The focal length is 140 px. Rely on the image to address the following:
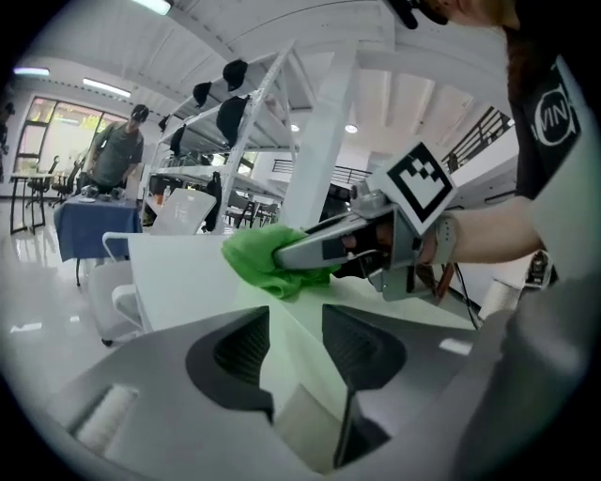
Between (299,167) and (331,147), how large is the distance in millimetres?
267

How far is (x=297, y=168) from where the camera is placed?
2.972 feet

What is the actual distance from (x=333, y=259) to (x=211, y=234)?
25.23 inches

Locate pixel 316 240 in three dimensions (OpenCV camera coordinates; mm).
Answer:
(19, 2, 128)

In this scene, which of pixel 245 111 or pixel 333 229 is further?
pixel 245 111

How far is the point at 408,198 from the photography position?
9.0cm

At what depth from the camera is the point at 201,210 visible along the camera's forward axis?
53.5 cm

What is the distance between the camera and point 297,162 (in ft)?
2.969

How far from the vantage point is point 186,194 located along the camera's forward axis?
0.625 m

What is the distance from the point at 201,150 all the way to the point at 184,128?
736 millimetres

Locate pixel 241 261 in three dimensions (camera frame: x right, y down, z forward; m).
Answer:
(-0.055, 0.024, 0.136)

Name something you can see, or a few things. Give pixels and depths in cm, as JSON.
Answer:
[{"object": "cloth", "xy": [263, 265], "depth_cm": 14.4}]

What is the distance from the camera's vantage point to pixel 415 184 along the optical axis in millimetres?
86

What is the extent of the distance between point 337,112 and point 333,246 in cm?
113.3

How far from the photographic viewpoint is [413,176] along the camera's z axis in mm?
86

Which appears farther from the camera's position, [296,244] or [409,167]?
[296,244]

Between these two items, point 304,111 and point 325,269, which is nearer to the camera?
point 325,269

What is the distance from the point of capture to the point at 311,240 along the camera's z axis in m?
0.131
